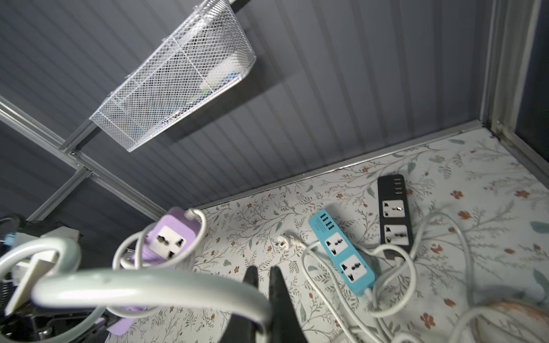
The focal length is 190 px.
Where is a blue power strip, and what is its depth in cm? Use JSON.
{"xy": [357, 274], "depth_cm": 33.4}
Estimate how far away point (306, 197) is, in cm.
54.3
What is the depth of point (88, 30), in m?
0.433
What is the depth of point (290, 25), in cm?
37.3
